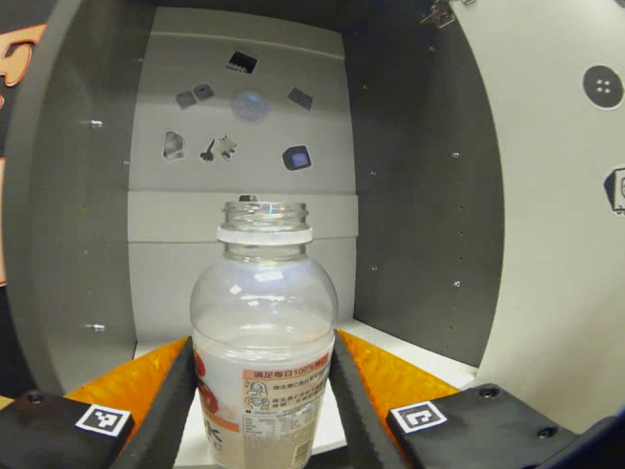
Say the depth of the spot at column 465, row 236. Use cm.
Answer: 31.3 cm.
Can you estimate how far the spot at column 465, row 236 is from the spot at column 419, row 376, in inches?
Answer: 10.0 in.
